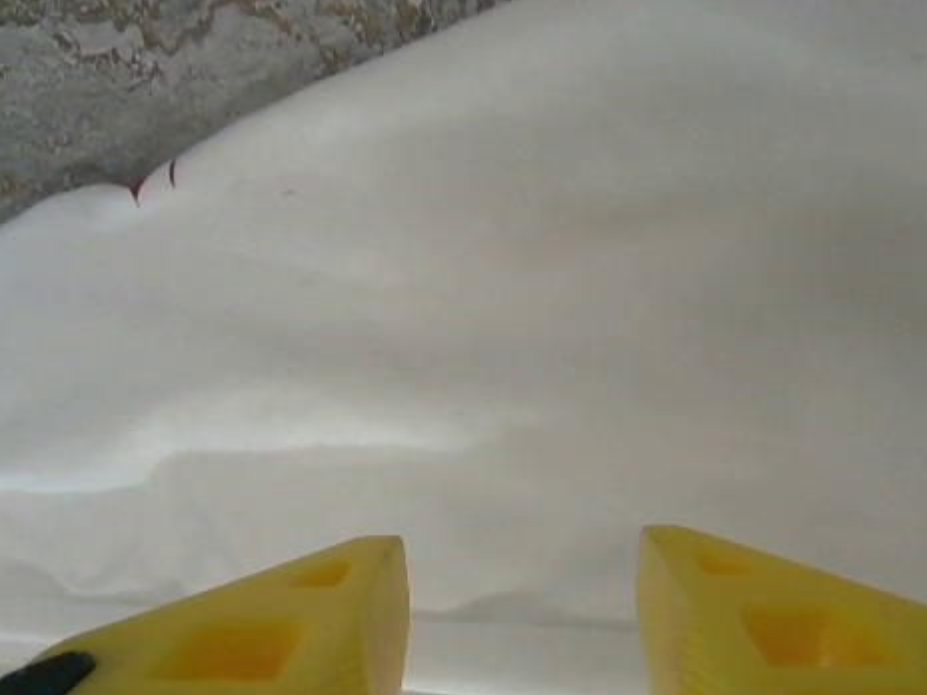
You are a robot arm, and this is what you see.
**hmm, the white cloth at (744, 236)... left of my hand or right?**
Right.

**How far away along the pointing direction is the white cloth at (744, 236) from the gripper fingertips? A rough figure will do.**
4 cm.

